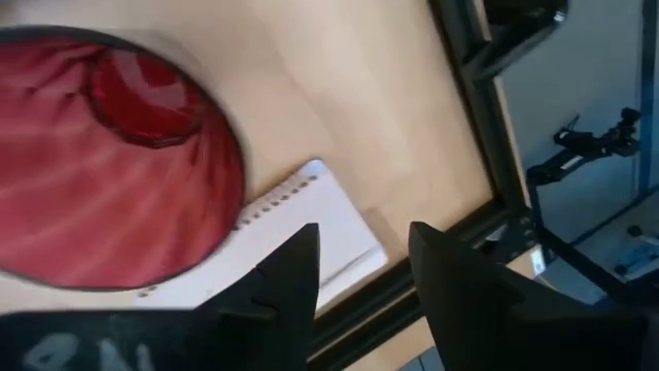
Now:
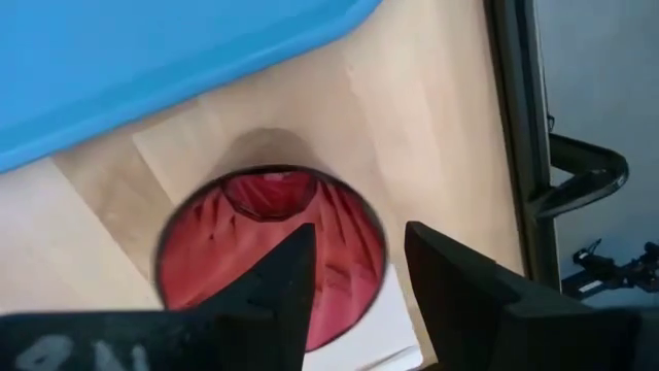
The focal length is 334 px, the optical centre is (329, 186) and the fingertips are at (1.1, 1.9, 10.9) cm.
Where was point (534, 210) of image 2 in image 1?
[471, 73]
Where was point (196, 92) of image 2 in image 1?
out of view
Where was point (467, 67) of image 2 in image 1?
out of view
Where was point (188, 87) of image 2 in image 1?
out of view
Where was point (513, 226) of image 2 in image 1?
[457, 104]
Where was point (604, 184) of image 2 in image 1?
[544, 25]
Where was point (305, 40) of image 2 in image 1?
out of view
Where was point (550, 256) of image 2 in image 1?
[497, 123]
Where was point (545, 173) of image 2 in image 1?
[476, 29]
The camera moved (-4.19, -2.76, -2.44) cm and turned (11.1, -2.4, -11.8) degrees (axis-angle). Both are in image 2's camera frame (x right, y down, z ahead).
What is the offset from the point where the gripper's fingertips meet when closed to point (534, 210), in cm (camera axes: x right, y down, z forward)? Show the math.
Match in image 1: (471, 73)
Lens distortion: small
Without the rotation = (471, 73) rotated by (-11.1, 2.4, 11.8) degrees = (496, 171)
Parallax in y = 171 - 210 = -39 px
Pixels from centre = 171 - 186 = -15 px
Depth = (focal length · move down - pixels from centre · move ahead) / parallax = (334 · (-2.76) - (-15) · (-2.44)) / (-39) = (-921.84 - 36.6) / (-39) = -958.44 / (-39) = 24.6 cm
Right of the camera ≈ 15.3 cm
Down from the camera ≈ 1.8 cm
From the fingertips = (right, down, depth) - fingertips = (15.3, 1.8, 24.6) - (1.1, 1.9, 10.9) = (14.2, -0.1, 13.7) cm
Between the fingers? no
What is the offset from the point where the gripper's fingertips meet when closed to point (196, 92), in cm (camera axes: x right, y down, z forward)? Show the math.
Match in image 1: out of view, so can't triangulate
Depth by eye ≈ 17.4 cm
Right of the camera = (x - centre x) · depth / focal length = (196 - 329) · 17.4 / 334 = -6.9 cm
Down from the camera = (y - centre y) · depth / focal length = (92 - 186) · 17.4 / 334 = -4.9 cm
From the fingertips = (right, down, depth) - fingertips = (-6.9, -4.9, 17.4) - (1.1, 1.9, 10.9) = (-8.0, -6.8, 6.5) cm
Between the fingers? no
